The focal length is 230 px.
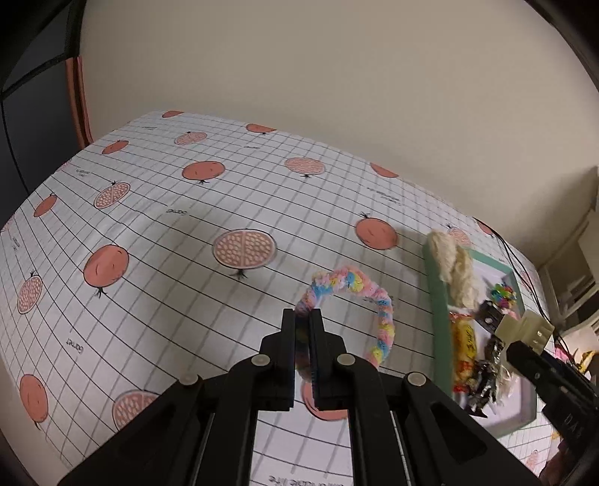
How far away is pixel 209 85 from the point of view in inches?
18.57

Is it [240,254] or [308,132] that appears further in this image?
[308,132]

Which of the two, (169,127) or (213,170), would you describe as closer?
(213,170)

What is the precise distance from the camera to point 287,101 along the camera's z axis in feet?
1.478

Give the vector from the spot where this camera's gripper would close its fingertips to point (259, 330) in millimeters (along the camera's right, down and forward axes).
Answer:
(-36, 34, 76)

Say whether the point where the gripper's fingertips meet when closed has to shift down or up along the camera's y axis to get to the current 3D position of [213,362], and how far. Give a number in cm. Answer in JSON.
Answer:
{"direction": "down", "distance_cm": 5.8}

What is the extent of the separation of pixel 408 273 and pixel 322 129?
37.5 centimetres

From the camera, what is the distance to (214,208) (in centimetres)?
29.0

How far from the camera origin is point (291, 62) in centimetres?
38.3

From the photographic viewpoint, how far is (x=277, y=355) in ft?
0.262

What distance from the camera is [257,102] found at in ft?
1.539

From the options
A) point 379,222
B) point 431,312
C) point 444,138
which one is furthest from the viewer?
point 444,138

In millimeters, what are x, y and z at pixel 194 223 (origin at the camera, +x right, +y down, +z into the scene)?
(-132, -43, 269)

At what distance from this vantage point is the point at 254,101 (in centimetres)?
47.0

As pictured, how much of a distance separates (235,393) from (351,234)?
0.274 meters

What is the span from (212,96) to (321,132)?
0.333m

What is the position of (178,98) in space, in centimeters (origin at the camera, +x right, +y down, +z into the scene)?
(-37.7, -50.1, 52.0)

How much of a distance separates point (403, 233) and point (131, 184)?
45.0 cm

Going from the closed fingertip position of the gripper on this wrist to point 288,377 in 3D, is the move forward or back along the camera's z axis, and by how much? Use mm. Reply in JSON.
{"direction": "back", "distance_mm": 60}

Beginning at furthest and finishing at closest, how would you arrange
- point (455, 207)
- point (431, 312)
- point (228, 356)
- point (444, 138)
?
point (455, 207), point (444, 138), point (431, 312), point (228, 356)

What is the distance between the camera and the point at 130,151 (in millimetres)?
353

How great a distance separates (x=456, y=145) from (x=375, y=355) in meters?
0.502

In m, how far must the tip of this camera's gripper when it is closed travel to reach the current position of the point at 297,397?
0.098

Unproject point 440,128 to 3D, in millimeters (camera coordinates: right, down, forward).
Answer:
(306, -278, 367)

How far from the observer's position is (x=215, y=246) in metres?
0.255

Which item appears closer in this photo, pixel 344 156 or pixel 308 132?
pixel 344 156

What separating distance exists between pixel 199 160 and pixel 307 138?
10.26 inches
